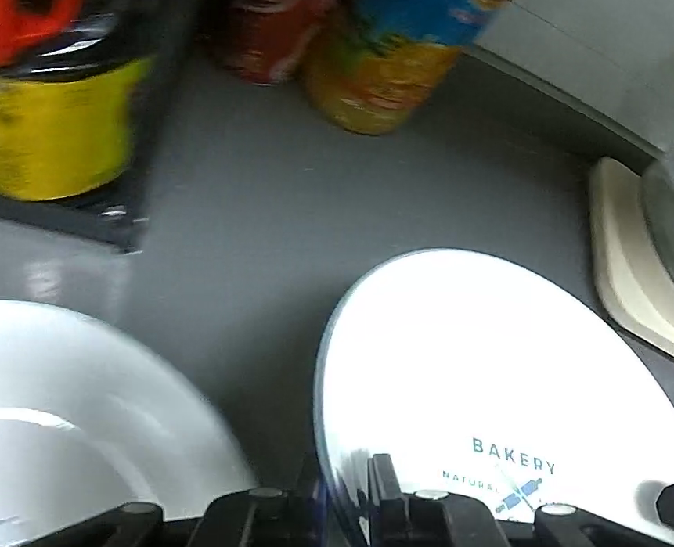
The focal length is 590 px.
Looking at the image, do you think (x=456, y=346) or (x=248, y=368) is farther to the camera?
(x=248, y=368)

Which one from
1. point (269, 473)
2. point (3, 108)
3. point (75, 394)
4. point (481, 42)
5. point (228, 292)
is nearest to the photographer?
point (3, 108)

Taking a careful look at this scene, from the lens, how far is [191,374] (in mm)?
261

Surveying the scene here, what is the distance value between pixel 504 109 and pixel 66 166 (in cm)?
34.0

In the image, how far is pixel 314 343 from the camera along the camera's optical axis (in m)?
0.295

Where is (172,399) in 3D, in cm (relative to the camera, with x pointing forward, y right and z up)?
(21.5, -6.3, -4.8)

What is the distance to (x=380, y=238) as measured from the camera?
1.133 ft

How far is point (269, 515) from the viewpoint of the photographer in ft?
0.323

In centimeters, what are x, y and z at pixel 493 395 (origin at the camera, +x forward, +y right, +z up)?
(19.5, 5.4, -4.2)

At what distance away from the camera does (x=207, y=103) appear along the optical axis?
1.106 ft

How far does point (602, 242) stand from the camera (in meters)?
0.408

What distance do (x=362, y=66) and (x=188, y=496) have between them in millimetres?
246

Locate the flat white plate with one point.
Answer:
[481,386]

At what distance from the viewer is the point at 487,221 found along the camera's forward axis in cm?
39.3

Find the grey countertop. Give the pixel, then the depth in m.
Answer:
(279, 206), 0.325 m

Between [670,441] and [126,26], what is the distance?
252 mm

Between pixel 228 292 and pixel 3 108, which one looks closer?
pixel 3 108

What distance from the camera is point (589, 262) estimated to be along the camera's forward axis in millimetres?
424

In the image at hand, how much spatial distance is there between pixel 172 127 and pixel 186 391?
0.171m
